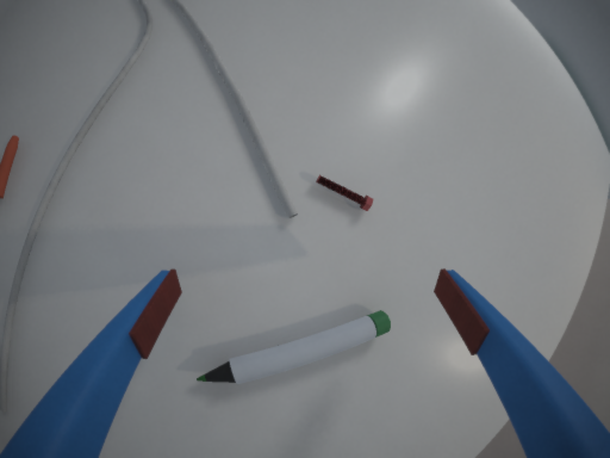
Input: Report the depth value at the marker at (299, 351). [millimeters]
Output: 110mm.
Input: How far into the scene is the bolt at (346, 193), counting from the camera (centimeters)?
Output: 14.1cm.
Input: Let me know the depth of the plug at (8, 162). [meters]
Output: 0.089m.
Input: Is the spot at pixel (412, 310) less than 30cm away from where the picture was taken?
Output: Yes.
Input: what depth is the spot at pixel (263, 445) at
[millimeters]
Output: 104mm.
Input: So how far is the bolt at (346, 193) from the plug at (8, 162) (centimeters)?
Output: 21.3cm.
